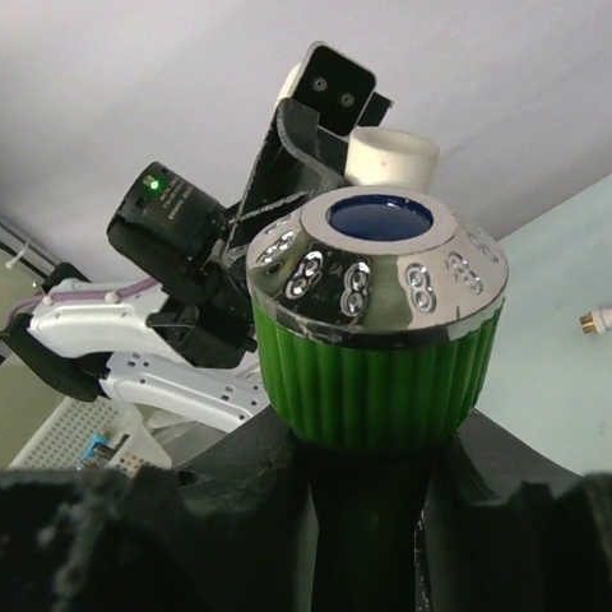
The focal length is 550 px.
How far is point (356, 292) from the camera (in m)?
0.071
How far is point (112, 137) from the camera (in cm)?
66.9
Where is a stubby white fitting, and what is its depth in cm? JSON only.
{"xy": [393, 156], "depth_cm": 19.3}
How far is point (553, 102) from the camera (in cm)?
72.9
